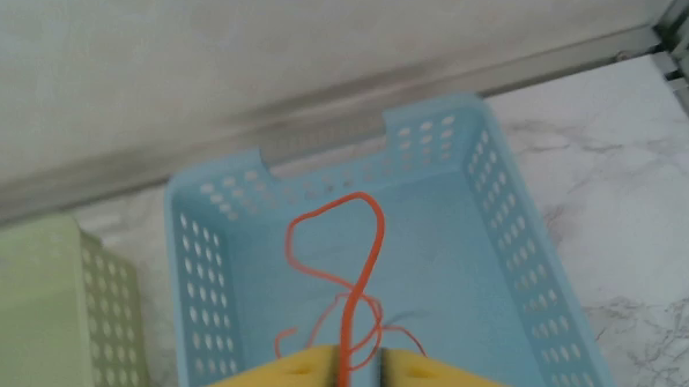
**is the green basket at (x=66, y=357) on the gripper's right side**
No

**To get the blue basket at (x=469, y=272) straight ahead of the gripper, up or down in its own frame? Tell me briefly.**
The gripper should go down.

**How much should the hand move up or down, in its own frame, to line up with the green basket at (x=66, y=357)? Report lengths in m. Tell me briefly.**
The gripper should go 0.178 m down.

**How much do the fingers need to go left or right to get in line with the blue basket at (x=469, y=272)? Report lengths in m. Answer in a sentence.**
For the fingers to line up with the blue basket at (x=469, y=272), the hand should shift 0.077 m to the right.

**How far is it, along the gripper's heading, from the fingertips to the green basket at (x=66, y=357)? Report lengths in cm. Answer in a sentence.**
The approach depth from the fingertips to the green basket at (x=66, y=357) is about 17.4 cm.

